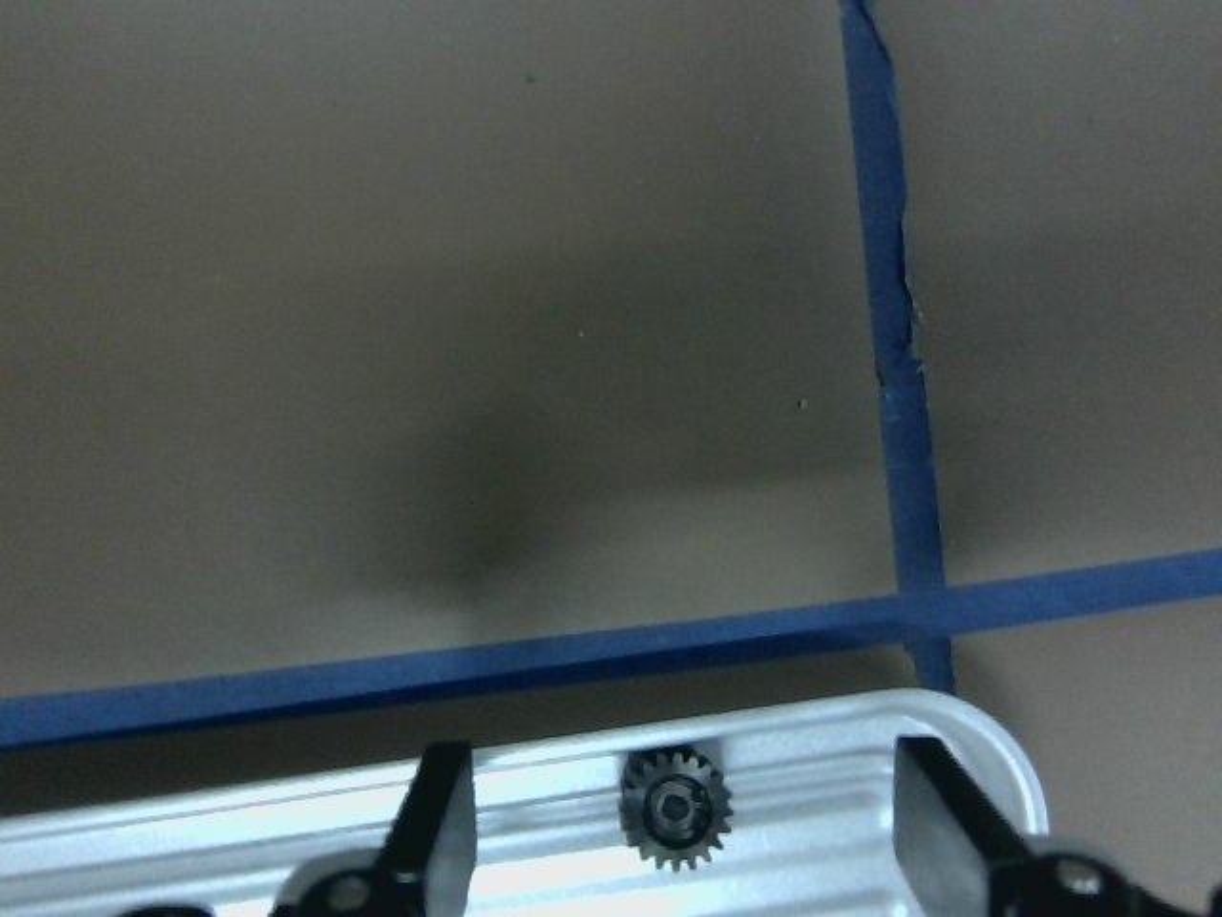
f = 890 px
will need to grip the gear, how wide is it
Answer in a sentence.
The gear measures 2.0 cm across.
